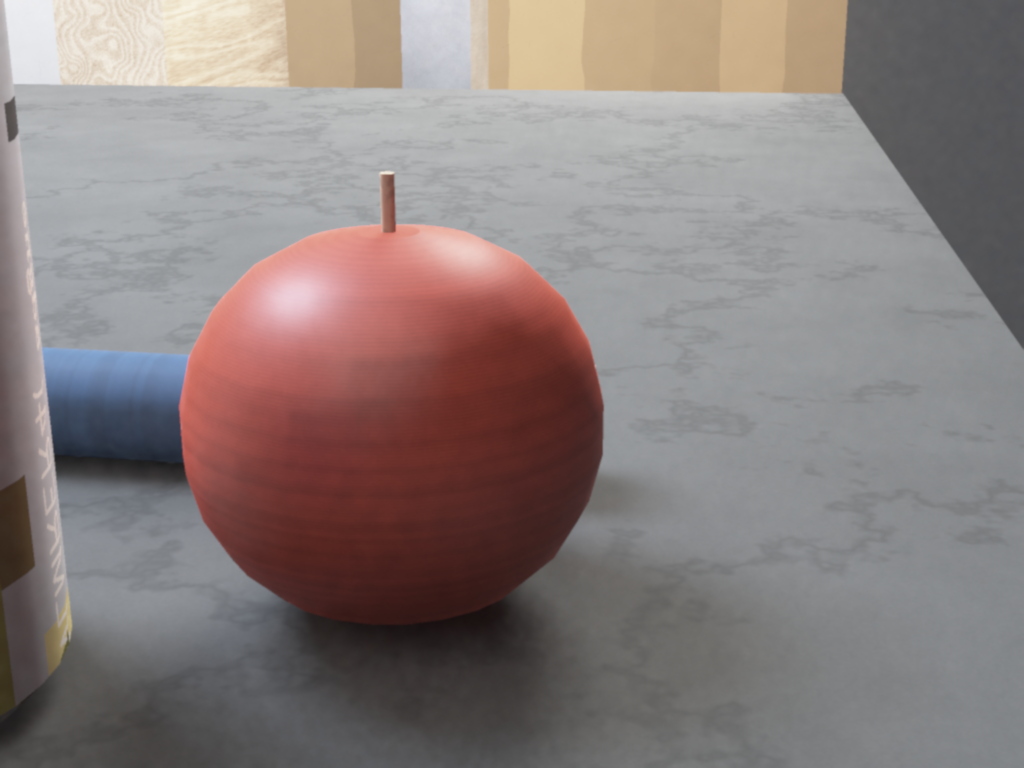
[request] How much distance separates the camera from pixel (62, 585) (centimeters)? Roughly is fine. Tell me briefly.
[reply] Close to 24cm.
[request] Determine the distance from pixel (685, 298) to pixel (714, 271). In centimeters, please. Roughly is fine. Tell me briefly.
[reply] Roughly 4cm.
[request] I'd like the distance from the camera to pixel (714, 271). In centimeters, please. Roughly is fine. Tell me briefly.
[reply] It's 51cm away.
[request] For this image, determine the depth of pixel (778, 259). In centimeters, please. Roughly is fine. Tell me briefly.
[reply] Somewhere near 53cm.
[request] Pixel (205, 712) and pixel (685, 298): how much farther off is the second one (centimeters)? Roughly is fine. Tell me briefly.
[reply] By about 24cm.
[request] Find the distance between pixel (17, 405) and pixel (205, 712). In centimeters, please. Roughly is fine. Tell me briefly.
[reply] Roughly 6cm.
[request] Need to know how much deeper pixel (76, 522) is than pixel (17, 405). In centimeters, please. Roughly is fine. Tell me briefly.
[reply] Approximately 9cm.
